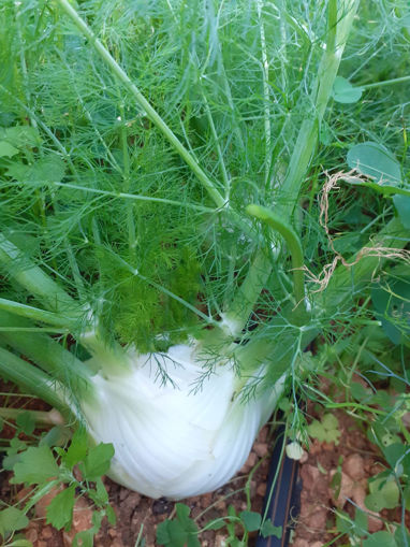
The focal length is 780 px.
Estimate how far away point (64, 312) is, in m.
0.41
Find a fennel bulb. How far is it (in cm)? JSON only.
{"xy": [174, 425], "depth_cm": 44.0}
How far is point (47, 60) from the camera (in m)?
0.42
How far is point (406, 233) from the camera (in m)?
0.42
